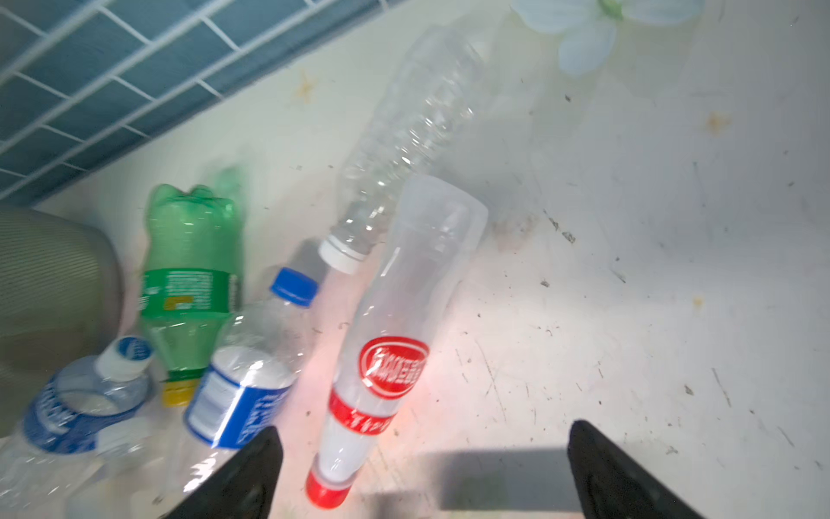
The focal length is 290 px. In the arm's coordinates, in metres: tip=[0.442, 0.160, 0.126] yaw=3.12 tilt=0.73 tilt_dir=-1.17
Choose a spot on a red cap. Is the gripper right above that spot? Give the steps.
Red cap: pixel (327, 494)
Where the gripper would land: (475, 383)
Offset right in the image ≈ -0.092 m
Offset up in the image ≈ -0.063 m
Image right, in the arm's axes = (cos(yaw), sin(yaw)) = (cos(3.12), sin(3.12)) = (-1.000, 0.022)
Image up, in the arm's axes = (-sin(yaw), cos(yaw)) = (-0.022, -1.000)
Move = offset right × image right + offset up × image up = -0.092 × (-1.000, 0.022) + (-0.063) × (-0.022, -1.000) = (0.093, 0.061) m
New position = tip + move = (0.442, 0.160) + (0.093, 0.061) = (0.535, 0.221) m
Distance to move = √(0.093² + 0.061²) = 0.111 m
Lined up (within 0.02 m)? 0.111 ≥ 0.02, so no
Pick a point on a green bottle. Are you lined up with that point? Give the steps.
Green bottle: pixel (190, 269)
Where the gripper would land: (475, 383)
Offset right in the image ≈ -0.203 m
Offset up in the image ≈ 0.076 m
Image right, in the arm's axes = (cos(yaw), sin(yaw)) = (cos(3.12), sin(3.12)) = (-1.000, 0.022)
Image up, in the arm's axes = (-sin(yaw), cos(yaw)) = (-0.022, -1.000)
Move = offset right × image right + offset up × image up = -0.203 × (-1.000, 0.022) + 0.076 × (-0.022, -1.000) = (0.201, -0.080) m
New position = tip + move = (0.442, 0.160) + (0.201, -0.080) = (0.643, 0.080) m
Distance to move = √(0.201² + (-0.080)²) = 0.216 m
Lined up (within 0.02 m)? 0.216 ≥ 0.02, so no
